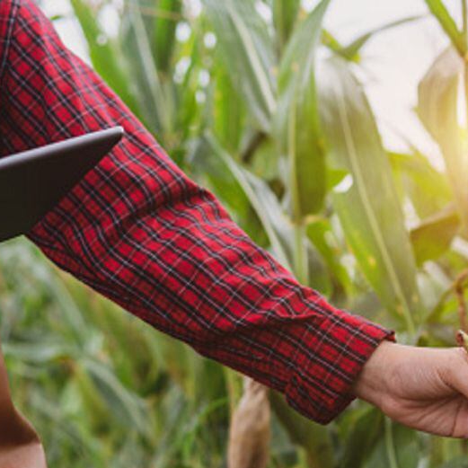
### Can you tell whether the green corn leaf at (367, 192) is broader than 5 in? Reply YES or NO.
NO

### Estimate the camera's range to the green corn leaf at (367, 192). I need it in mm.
1628 mm

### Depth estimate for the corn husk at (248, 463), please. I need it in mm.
1679 mm

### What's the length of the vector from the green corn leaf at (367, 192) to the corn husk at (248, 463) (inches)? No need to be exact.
12 in

